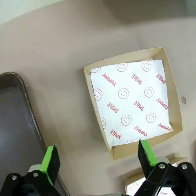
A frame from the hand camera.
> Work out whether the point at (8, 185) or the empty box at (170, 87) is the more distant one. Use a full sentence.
Of the point at (8, 185) and the empty box at (170, 87), the one sitting further away is the empty box at (170, 87).
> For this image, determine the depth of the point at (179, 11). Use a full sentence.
Seen from the camera, the point at (179, 11) lies at a depth of 24.2 cm.
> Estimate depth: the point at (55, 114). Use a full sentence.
In camera coordinates, the point at (55, 114) has a depth of 22.4 cm.
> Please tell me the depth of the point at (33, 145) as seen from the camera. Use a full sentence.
From the viewpoint of this photo, the point at (33, 145) is 21.8 cm away.
